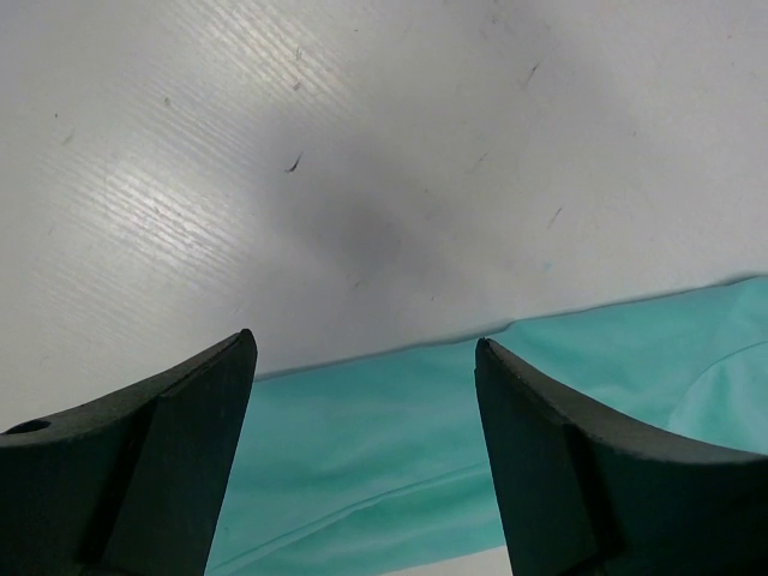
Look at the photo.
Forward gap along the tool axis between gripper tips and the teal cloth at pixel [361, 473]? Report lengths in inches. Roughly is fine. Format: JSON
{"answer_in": 1}

